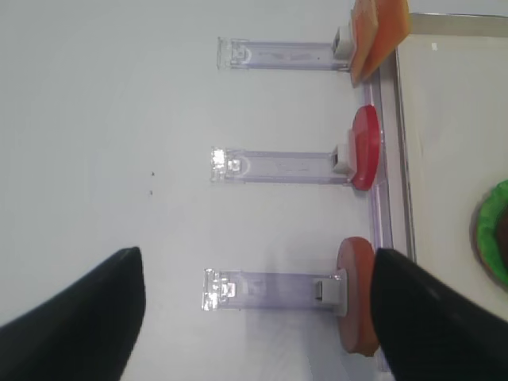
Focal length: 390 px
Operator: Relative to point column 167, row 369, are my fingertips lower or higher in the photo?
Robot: higher
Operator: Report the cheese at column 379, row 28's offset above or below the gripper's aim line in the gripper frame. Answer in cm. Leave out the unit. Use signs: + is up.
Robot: 6.2
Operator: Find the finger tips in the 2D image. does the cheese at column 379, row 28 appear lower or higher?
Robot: higher
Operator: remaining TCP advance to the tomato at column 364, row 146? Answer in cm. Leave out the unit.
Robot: 23.2
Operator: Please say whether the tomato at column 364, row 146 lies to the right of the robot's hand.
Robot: yes
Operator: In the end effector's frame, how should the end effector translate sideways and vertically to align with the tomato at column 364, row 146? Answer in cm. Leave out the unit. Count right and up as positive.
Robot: [10.0, -3.5]
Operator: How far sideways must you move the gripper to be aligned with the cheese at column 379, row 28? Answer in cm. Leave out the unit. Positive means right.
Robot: 12.6
